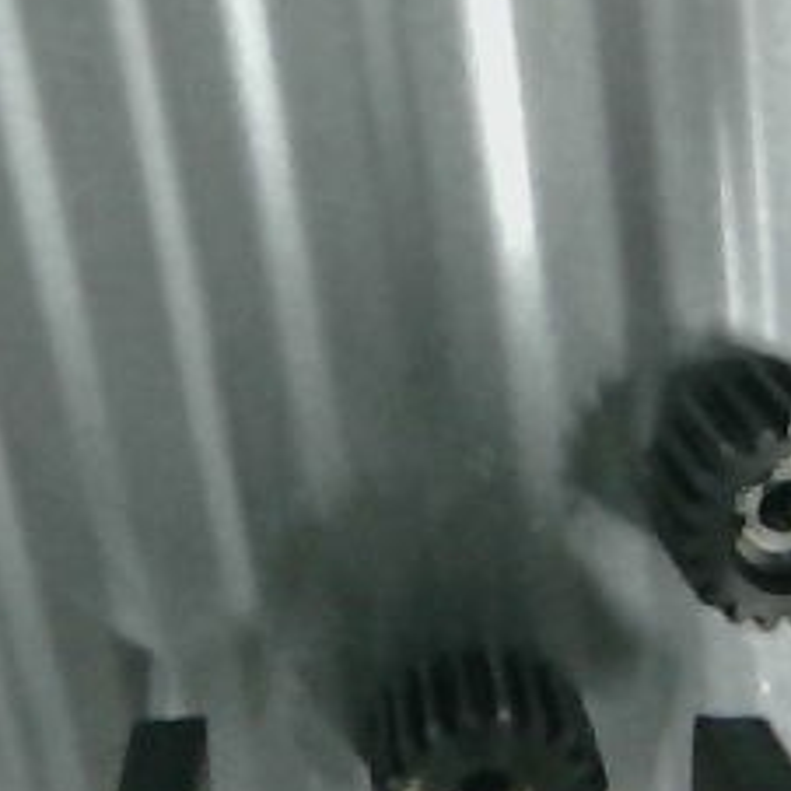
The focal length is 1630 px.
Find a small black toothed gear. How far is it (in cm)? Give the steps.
Location: (778, 484)
Edges: (782, 362), (782, 617)
Apparent size = 617 − 362 = 255 px
Actual size ≈ 2.2 cm
Distance = focal length × actual size ÷ apparent size = 1630 × 2.2 ÷ 255 = 14.1 cm
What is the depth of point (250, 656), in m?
0.16
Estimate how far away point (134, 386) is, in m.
0.15
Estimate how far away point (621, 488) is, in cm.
15.2
